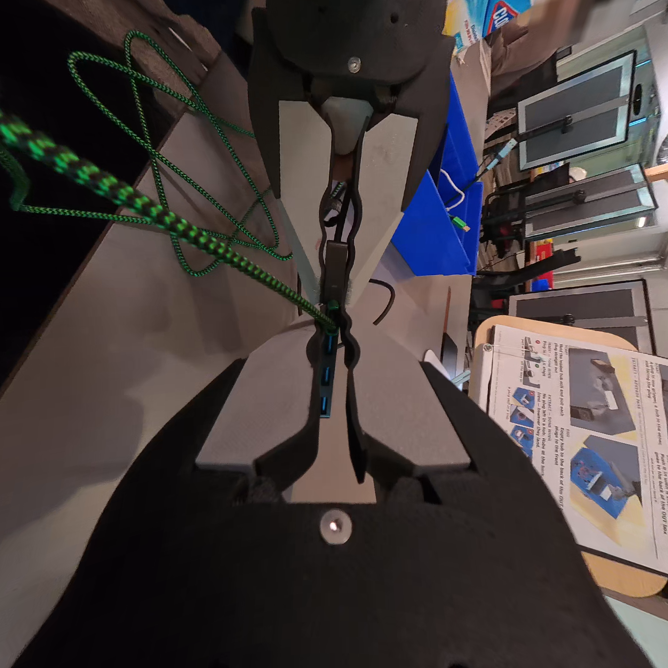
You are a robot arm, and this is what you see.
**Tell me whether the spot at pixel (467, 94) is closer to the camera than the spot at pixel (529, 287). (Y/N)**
Y

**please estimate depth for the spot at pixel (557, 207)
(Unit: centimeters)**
Approx. 97.6 centimetres

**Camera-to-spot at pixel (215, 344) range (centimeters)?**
Approx. 22.8 centimetres

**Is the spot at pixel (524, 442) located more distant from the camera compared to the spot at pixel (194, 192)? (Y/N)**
Y

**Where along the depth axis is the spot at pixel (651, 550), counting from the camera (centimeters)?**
Approx. 33.7 centimetres

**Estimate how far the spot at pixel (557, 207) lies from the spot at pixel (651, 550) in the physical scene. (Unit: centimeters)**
Approx. 102.8 centimetres

